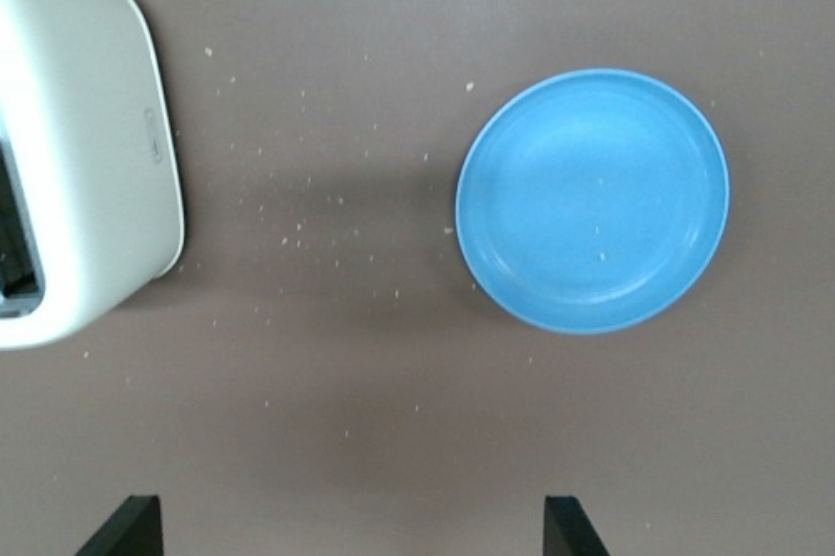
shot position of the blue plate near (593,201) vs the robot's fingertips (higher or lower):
Higher.
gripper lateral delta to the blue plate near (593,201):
Right by 16cm.
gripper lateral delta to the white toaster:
Left by 18cm.
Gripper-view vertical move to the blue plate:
Up.
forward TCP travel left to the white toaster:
20cm.
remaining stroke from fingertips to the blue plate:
34cm.
